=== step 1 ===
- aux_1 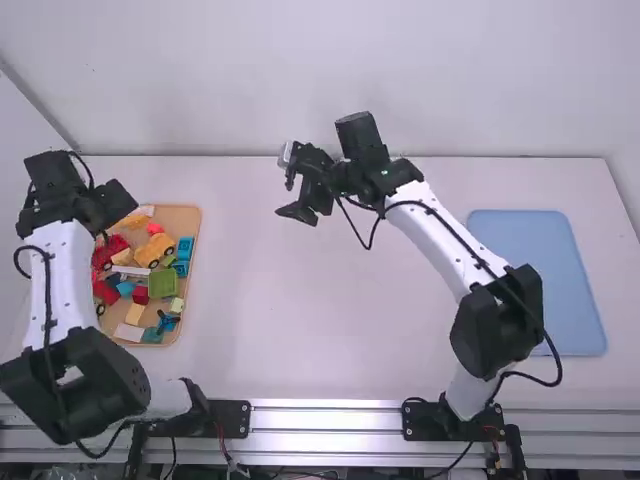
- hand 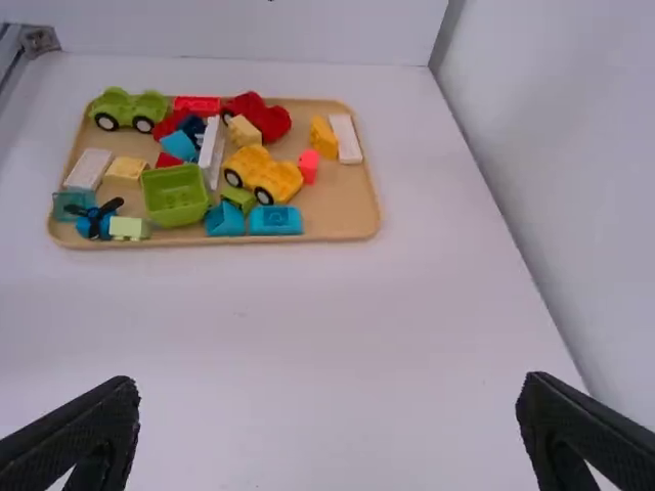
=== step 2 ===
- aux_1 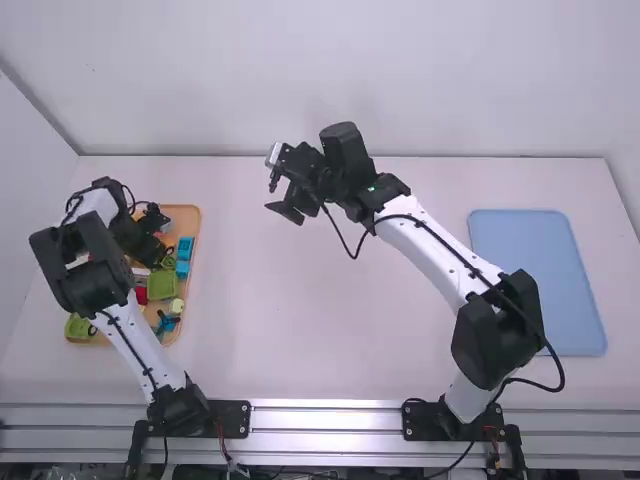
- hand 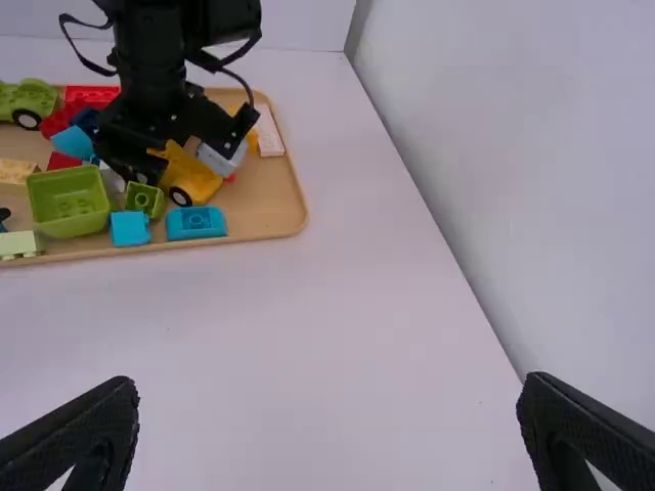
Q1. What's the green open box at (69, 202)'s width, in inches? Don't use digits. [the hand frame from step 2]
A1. three inches

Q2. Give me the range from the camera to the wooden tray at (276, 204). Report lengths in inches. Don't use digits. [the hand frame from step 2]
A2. twenty inches

